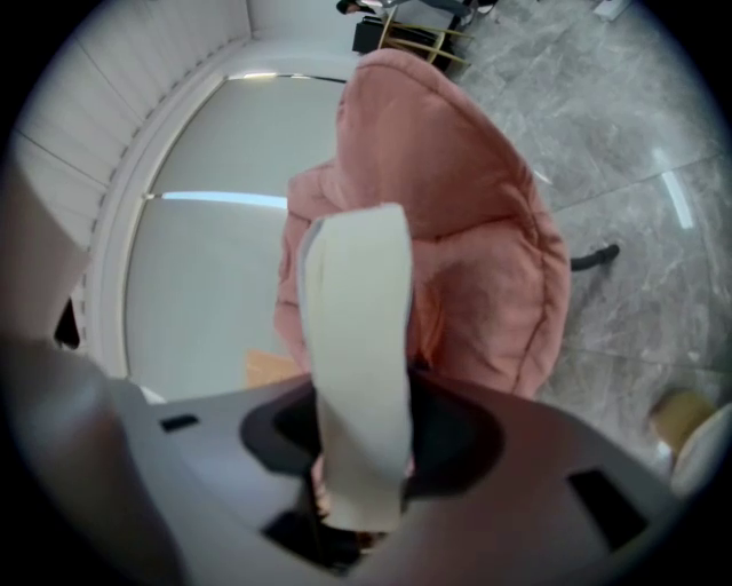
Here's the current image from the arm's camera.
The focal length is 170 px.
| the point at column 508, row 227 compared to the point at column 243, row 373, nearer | The point at column 508, row 227. |
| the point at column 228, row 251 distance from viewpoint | 95.6 cm. |
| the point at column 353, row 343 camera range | 8.9 cm. |
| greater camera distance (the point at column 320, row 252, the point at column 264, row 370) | The point at column 264, row 370. |
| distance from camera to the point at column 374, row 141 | 10.5 cm. |
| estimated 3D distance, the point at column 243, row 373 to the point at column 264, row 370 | 43.0 cm. |
